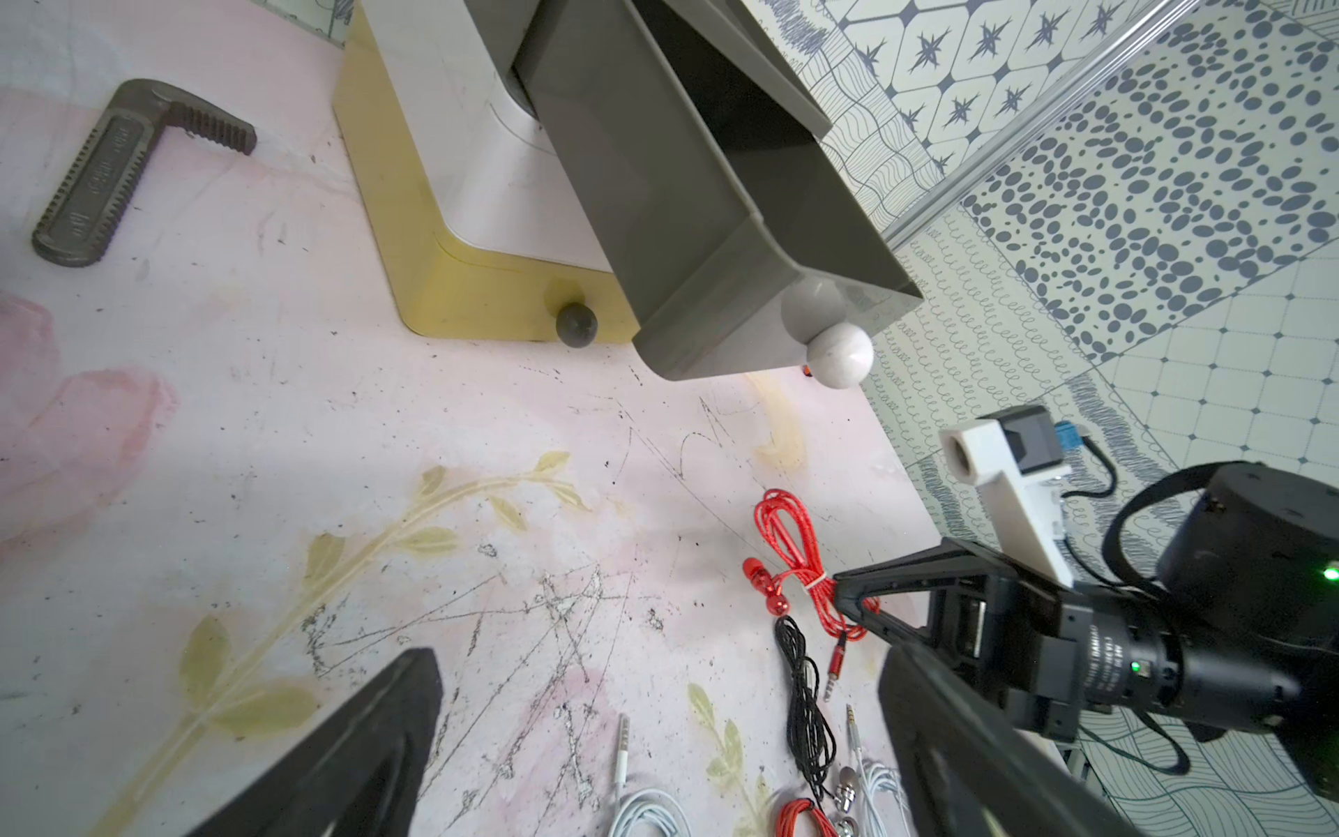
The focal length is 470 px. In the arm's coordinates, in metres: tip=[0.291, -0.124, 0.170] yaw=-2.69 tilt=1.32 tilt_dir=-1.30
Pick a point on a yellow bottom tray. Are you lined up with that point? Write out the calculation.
Yellow bottom tray: pixel (463, 291)
Where the gripper would land if lowered straight down: (427, 789)
Gap right in the image: about -0.067 m, after correcting for the viewing angle (in raw pixels, the point is right of the landing spot)
Gap up in the image: about 0.197 m
Image right, in the arm's axes = (cos(yaw), sin(yaw)) = (cos(-2.69), sin(-2.69)) = (-0.900, -0.436)
Image up, in the arm's axes = (-sin(yaw), cos(yaw)) = (0.436, -0.900)
Move = gap right * image right + gap up * image up = -0.067 * (-0.900, -0.436) + 0.197 * (0.436, -0.900) = (0.146, -0.148) m
Target = tip + move = (0.291, -0.124) + (0.146, -0.148) = (0.437, -0.272) m
Distance to move = sqrt(0.146^2 + (-0.148)^2) = 0.208 m
Lined up (within 0.02 m)? 0.208 >= 0.02, so no
